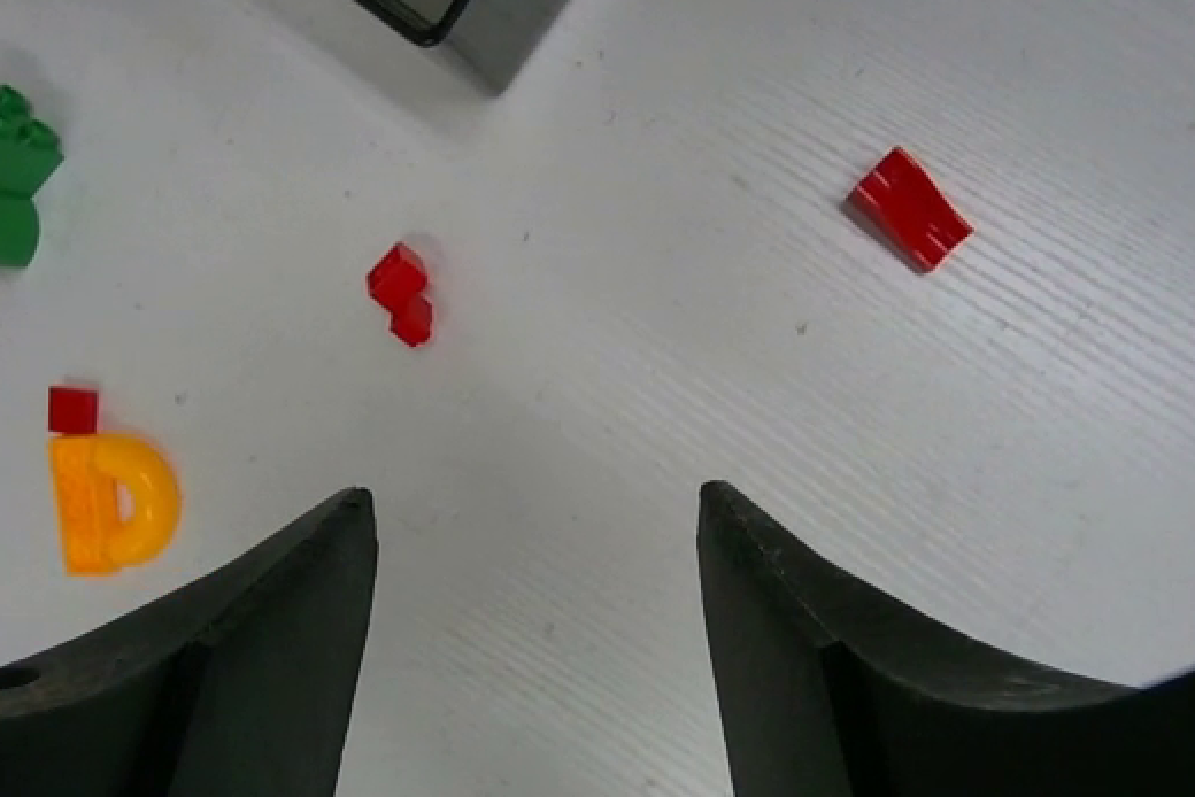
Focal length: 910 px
Question: Determine the length of the tiny red brick at column 897, row 198.
a: 2 cm
b: 3 cm
c: 6 cm
d: 11 cm
Answer: b

Question: To grasp the tiny red brick at column 897, row 198, what opening width is needed (centimeters)? No need to be exact.
Answer: 2 cm

